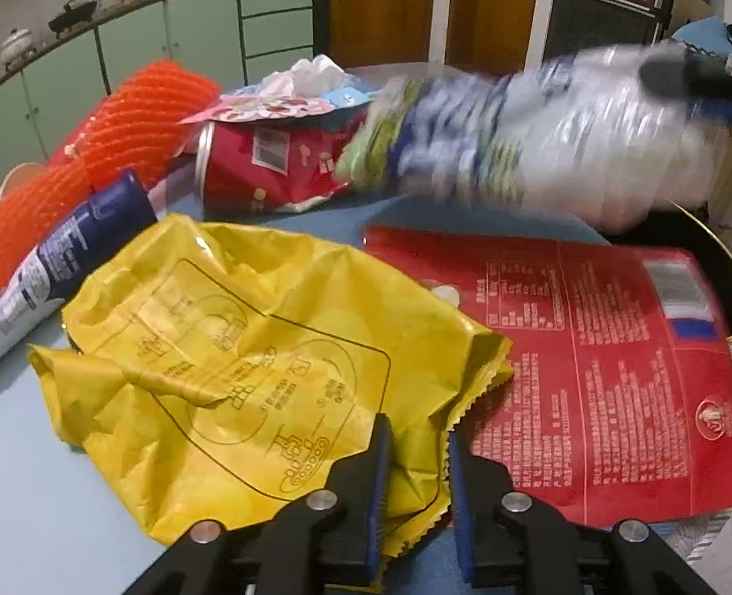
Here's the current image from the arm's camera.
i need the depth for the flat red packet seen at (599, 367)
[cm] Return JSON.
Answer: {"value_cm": 12.4}
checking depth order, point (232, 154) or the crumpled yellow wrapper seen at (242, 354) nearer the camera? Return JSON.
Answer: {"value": "crumpled yellow wrapper seen at (242, 354)"}
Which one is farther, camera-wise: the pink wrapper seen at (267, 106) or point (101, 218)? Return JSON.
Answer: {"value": "pink wrapper seen at (267, 106)"}
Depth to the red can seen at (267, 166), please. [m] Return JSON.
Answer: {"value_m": 0.205}
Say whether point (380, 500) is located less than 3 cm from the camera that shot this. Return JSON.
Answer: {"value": false}
